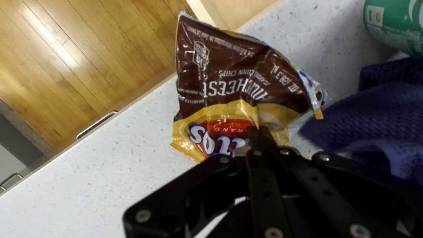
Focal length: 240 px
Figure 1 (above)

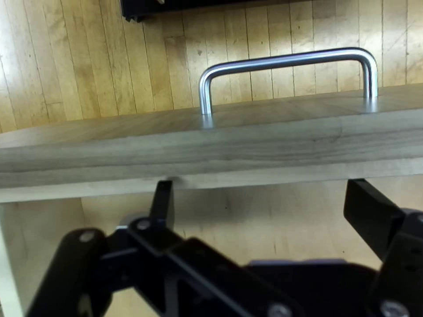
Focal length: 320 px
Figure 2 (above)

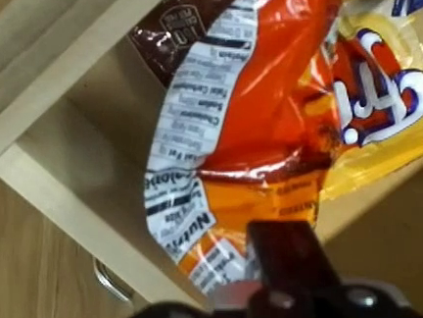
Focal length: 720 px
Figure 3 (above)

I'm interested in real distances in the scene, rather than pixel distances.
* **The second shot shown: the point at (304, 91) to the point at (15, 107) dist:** 85.9 centimetres
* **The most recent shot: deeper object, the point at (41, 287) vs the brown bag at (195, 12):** the point at (41, 287)
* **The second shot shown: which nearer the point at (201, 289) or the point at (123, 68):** the point at (201, 289)
